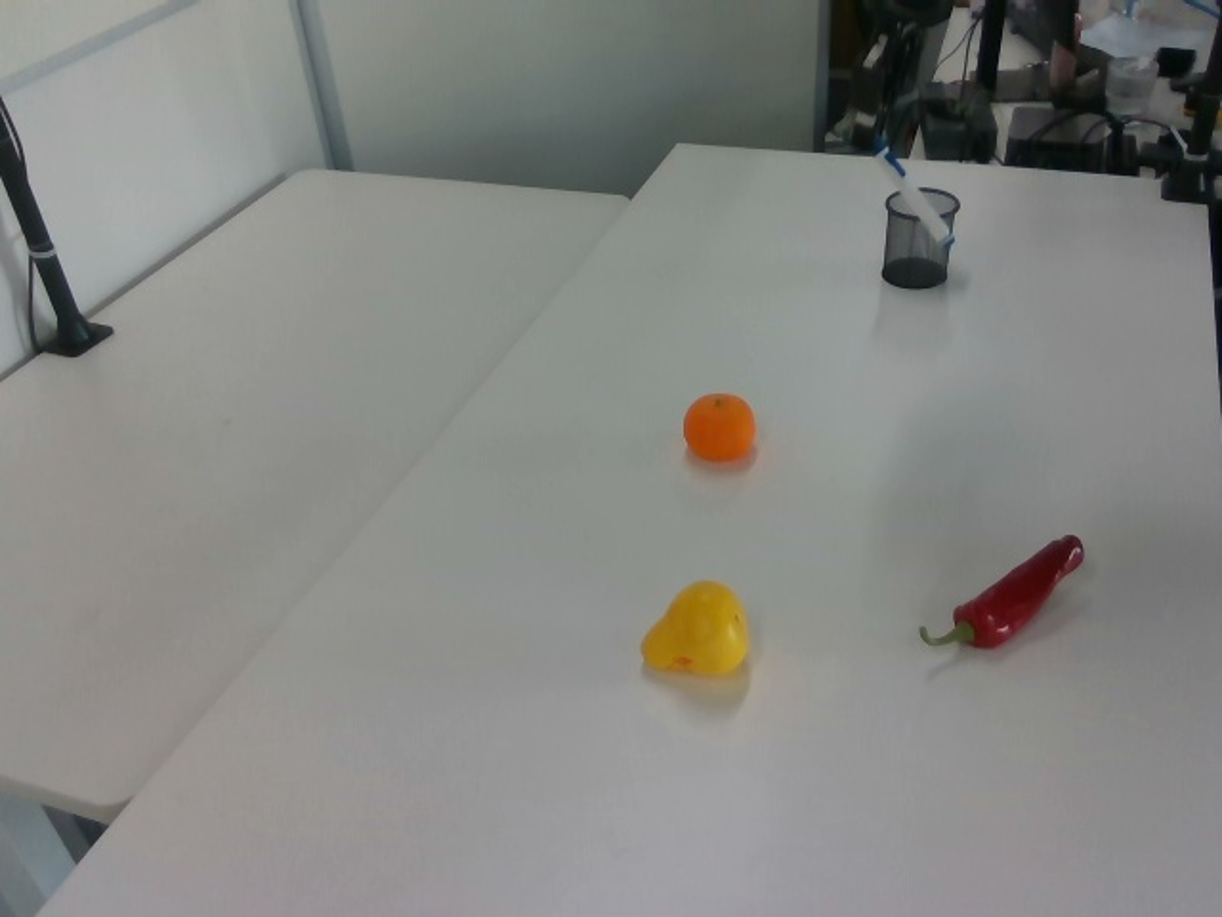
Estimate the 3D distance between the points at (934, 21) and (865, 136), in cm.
12.1
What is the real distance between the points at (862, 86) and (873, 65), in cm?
2.5
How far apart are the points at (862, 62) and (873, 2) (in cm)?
5.3
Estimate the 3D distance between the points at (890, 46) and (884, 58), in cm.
1.3
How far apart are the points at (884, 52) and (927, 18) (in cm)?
4.4
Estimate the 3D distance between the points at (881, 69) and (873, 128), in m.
0.087
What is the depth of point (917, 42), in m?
1.063
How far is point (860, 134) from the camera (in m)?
1.108
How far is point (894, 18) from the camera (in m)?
1.018
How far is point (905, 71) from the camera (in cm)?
108.2
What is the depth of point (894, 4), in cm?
101.2
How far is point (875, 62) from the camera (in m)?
1.028
